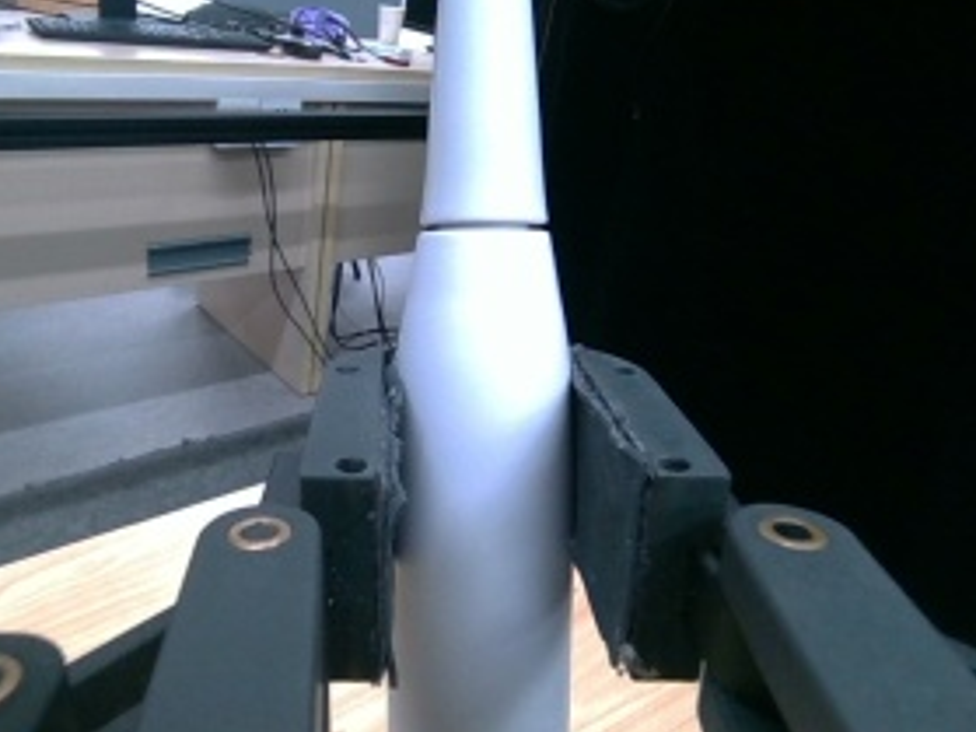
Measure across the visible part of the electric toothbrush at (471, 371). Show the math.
Actual size ~ 2.2 cm
Opposite edges: (400, 371), (568, 371)
Size in pixels = 568 - 400 = 168 px
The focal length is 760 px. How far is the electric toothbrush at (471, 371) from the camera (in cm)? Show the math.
Distance = focal length * actual size / size in pixels = 760 * 2.2 / 168 = 10.0 cm
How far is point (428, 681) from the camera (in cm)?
9.8
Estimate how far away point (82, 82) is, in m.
1.01
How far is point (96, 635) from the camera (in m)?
0.39
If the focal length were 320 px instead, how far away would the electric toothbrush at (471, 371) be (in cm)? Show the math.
Distance = focal length * actual size / size in pixels = 320 * 2.2 / 168 = 4.2 cm
